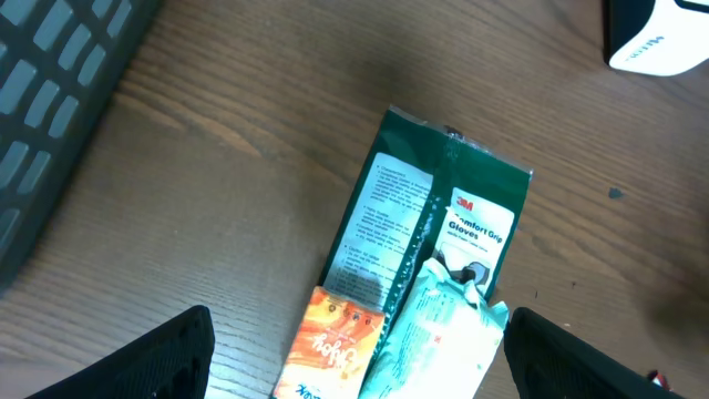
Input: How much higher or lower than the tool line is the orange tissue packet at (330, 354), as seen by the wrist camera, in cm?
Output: down: 12
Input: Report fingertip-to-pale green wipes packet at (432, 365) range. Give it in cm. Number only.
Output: 18
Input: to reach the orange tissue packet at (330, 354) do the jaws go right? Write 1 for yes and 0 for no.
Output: 0
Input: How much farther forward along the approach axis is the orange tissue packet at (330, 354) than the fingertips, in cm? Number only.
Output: 9
